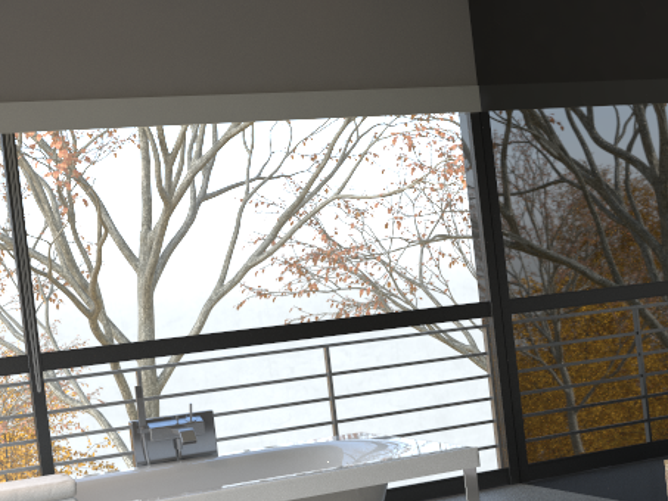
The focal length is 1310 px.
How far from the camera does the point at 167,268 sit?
854 cm

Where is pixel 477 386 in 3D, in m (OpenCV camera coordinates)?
(1.05, 1.00, 9.53)

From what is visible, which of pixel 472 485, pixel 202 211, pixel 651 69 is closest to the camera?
pixel 472 485

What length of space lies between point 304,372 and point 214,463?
8.95ft

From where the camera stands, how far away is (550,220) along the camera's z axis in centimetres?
695

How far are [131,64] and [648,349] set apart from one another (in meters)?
3.01

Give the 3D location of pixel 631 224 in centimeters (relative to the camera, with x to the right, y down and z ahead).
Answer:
(144, -13, 623)

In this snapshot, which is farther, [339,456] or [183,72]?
[183,72]

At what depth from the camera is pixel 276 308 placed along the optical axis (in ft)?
28.9

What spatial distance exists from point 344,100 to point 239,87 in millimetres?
592

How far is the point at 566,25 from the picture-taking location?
6.64 meters

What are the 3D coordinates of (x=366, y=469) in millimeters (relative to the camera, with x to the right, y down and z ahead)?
(129, 872, 5179)

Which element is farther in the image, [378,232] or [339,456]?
[378,232]

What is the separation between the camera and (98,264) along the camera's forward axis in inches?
691

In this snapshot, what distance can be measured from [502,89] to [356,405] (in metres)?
2.68

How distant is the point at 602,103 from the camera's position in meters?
6.39

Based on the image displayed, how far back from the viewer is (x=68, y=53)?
268 inches

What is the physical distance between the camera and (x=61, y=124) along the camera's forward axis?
266 inches

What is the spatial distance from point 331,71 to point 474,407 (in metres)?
3.26

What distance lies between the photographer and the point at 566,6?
6623 millimetres

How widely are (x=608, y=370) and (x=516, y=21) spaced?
1.98 meters

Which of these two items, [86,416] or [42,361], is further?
[86,416]

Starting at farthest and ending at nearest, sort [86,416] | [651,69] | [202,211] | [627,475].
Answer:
[202,211] > [86,416] > [627,475] > [651,69]
